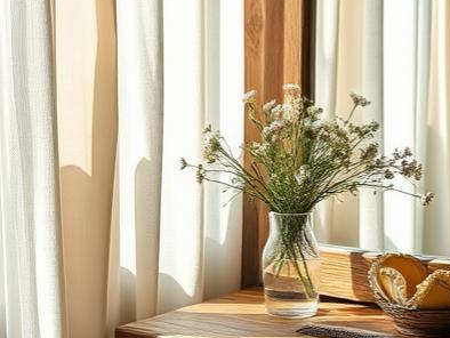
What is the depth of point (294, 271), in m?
2.709
